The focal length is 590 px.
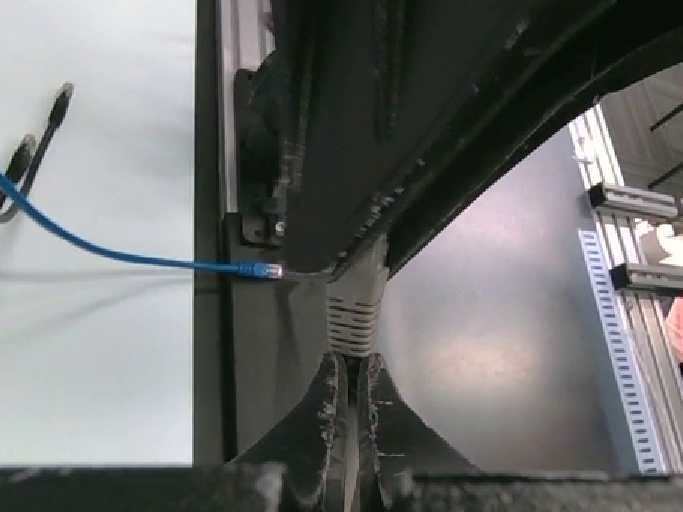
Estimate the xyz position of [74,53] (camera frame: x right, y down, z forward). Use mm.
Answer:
(-245, -185, 557)

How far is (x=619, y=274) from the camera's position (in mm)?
743

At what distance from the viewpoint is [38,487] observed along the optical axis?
0.112ft

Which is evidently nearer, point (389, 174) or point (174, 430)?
point (389, 174)

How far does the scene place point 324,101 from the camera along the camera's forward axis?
0.302 feet

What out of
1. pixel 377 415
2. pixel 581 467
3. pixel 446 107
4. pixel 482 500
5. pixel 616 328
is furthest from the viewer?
pixel 616 328

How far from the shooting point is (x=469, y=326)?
0.616m

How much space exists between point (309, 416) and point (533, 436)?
21.91 inches

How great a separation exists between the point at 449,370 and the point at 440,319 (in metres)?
0.055

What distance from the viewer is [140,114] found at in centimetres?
56.1

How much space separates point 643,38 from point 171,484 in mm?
138

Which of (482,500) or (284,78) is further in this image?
(284,78)

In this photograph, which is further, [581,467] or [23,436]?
[581,467]

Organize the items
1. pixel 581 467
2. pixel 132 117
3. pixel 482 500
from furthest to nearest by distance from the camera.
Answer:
1. pixel 581 467
2. pixel 132 117
3. pixel 482 500

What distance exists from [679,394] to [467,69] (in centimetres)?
78.2

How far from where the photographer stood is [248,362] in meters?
0.497

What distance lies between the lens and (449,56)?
0.078 m

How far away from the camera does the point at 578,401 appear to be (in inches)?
25.11

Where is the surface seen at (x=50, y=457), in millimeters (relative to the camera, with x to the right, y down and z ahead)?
(-205, 142, 407)

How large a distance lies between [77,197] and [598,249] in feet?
2.022

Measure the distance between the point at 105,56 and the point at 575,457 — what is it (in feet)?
2.036

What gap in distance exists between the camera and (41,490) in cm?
3.4

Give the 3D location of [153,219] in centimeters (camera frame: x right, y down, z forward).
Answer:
(-16.4, -3.1, 52.2)
